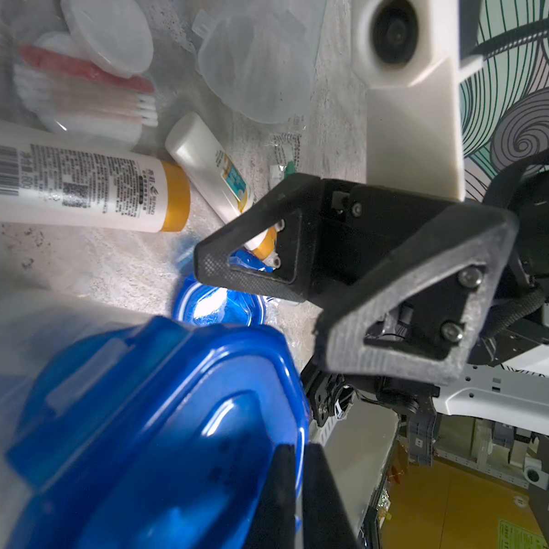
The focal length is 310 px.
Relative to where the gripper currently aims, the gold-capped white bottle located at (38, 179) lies 11 centimetres to the left and 6 centimetres up.
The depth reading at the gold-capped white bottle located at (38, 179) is 14 centimetres.
